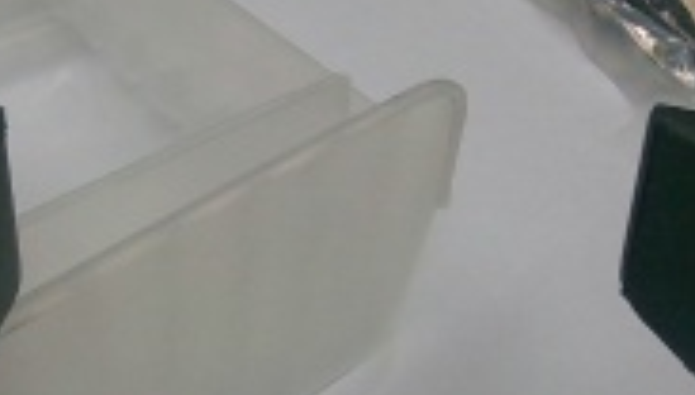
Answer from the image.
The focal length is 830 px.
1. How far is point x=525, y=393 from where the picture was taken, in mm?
Its depth is about 205 mm.
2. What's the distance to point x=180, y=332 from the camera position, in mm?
Maybe 132 mm.
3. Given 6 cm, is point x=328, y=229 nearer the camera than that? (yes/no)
no
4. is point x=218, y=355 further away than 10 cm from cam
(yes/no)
yes
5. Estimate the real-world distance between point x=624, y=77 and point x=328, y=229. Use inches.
I'd say 7.6 in.
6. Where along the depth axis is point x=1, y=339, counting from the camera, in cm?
That's 9.3 cm.
